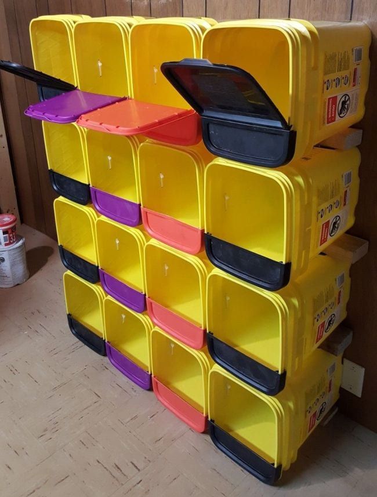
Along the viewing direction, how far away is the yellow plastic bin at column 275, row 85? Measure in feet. 6.2 feet.
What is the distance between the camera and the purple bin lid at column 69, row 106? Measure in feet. 7.1 feet.
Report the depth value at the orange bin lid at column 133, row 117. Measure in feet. 6.4 feet.
